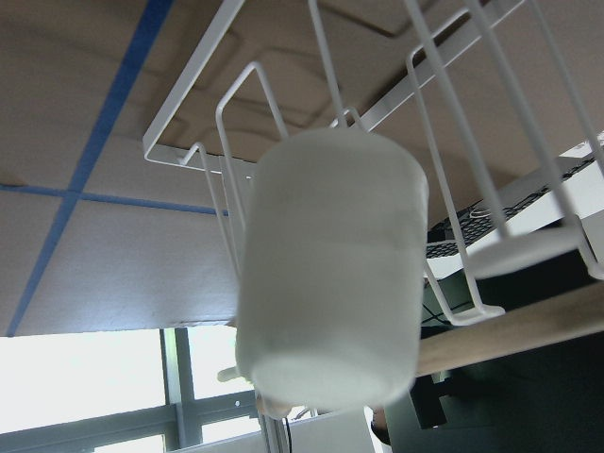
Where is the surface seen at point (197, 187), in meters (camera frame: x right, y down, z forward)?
(-0.084, -0.030, 0.347)

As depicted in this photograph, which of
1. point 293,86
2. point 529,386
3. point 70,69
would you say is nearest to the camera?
point 70,69

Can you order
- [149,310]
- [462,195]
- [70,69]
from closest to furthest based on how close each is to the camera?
[70,69] → [462,195] → [149,310]

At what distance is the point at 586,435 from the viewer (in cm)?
48.8

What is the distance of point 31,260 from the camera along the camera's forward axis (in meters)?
0.40

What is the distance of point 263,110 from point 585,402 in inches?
19.17

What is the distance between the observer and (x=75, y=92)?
0.23 m

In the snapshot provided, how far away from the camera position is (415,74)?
0.27 meters

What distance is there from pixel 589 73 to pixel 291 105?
0.733 feet

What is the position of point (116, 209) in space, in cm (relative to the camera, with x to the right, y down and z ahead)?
(-15.1, -1.3, 35.2)

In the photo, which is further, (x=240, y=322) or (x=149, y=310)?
(x=149, y=310)

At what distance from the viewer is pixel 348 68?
259mm

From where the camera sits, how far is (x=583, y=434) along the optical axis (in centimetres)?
49.1

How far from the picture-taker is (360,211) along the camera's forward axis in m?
0.12

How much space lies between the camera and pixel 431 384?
64.1cm

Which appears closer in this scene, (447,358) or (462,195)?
(447,358)

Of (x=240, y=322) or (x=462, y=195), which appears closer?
(x=240, y=322)

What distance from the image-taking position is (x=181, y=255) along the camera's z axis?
18.29 inches

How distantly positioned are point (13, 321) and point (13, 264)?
0.19 meters

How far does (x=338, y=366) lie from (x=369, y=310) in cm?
1.6

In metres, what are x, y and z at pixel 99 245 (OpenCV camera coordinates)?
(-0.189, 0.019, 0.406)

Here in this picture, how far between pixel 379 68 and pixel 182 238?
0.840 feet

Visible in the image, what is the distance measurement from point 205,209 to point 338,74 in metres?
0.18
